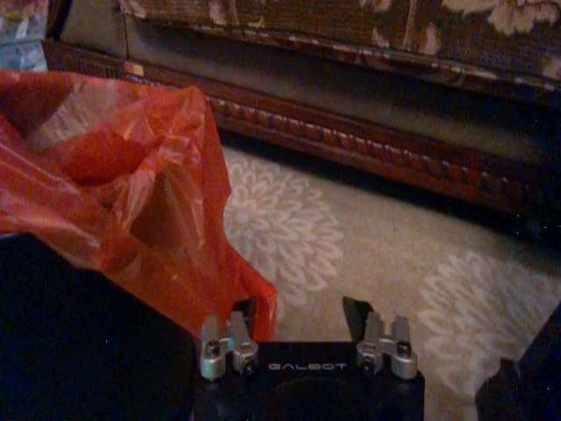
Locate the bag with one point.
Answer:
[131, 176]

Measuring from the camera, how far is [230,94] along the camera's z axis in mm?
700

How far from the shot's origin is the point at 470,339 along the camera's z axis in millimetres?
481

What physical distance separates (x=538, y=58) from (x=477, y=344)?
13.89 inches

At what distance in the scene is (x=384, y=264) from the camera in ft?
1.922

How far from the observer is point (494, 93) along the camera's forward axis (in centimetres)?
49.4

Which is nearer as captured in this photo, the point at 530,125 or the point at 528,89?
the point at 528,89

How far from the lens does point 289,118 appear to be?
0.677m

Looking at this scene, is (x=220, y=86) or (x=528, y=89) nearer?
(x=528, y=89)

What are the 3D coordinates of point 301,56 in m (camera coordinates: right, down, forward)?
(0.039, -0.261, 0.620)

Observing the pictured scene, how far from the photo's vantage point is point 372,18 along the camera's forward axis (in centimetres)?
48.2

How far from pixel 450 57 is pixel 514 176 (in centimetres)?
27.4

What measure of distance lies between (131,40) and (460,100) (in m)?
0.778

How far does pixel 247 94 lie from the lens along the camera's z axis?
69.0cm

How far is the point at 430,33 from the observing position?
46.3 centimetres

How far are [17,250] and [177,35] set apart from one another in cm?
62.6

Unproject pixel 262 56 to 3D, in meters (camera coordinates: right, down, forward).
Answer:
(-0.047, -0.272, 0.645)

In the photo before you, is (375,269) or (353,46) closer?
(353,46)

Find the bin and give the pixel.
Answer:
(78, 333)
